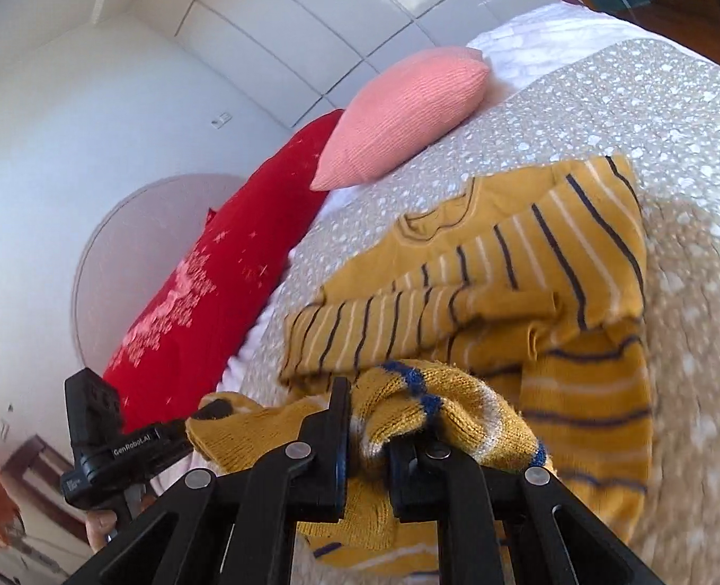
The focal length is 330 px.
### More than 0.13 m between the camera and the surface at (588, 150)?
yep

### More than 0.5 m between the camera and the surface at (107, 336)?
yep

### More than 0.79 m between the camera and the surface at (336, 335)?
nope

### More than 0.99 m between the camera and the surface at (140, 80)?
yep

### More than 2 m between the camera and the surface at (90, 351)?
nope

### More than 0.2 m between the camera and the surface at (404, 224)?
yep

